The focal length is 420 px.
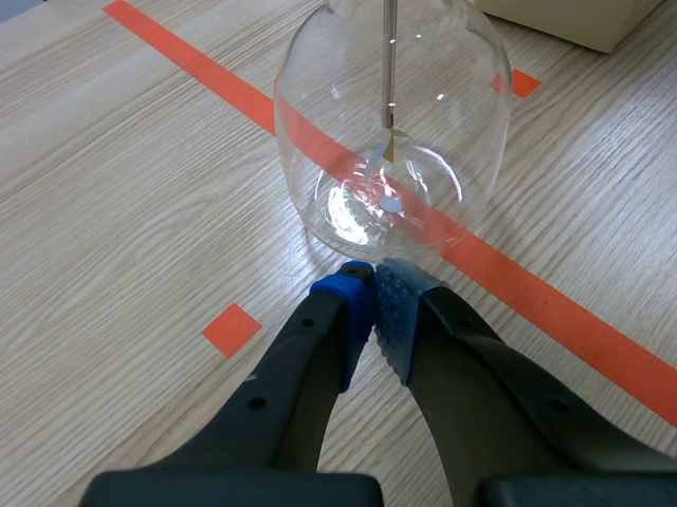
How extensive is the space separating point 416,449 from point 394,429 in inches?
0.41

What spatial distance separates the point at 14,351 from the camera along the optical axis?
7.49 inches

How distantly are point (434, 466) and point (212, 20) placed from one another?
0.334 metres

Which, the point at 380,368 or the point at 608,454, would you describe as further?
the point at 380,368

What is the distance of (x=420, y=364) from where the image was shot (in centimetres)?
10.2

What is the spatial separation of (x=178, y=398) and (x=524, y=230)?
16.9cm

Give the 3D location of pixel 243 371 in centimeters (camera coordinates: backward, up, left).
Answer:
(-17.3, -4.5, 4.1)

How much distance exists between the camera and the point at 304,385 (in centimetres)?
7.2

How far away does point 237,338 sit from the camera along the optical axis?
0.181m

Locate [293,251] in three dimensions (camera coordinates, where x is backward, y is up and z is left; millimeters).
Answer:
(-200, 5, 23)

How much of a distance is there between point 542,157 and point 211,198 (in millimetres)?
174

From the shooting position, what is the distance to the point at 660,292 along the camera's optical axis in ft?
0.558

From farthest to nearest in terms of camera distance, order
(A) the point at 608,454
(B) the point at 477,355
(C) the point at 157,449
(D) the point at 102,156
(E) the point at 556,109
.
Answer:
(D) the point at 102,156 → (E) the point at 556,109 → (C) the point at 157,449 → (B) the point at 477,355 → (A) the point at 608,454

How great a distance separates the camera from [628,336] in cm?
16.3

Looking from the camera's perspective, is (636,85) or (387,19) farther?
(636,85)

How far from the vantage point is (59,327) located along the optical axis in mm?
194

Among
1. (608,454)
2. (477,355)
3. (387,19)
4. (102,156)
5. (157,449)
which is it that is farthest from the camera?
(102,156)

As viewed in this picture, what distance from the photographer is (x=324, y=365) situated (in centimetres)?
8.6

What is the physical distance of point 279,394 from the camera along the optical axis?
6.9cm

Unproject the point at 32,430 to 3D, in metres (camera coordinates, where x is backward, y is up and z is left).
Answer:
(-0.171, -0.070, 0.129)

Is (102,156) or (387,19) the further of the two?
(102,156)

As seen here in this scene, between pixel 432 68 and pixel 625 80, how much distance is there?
6.84 inches
